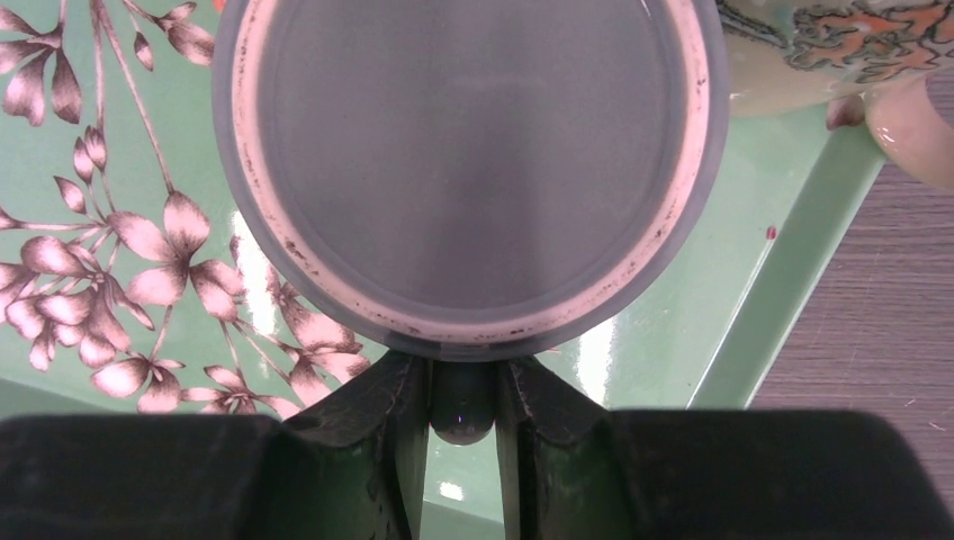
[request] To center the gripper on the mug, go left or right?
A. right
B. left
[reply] A
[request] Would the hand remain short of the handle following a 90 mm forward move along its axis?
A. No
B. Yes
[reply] A
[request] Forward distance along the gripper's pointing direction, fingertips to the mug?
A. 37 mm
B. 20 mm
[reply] B
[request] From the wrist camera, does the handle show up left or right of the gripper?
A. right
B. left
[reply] A
